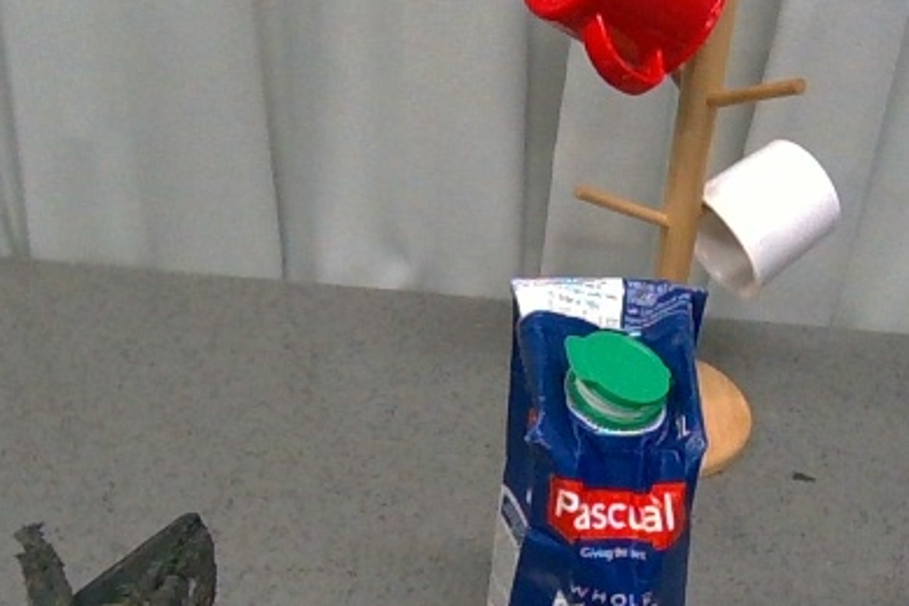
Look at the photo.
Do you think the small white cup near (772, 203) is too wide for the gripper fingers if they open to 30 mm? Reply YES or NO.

YES

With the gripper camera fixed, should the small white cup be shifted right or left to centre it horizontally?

Left

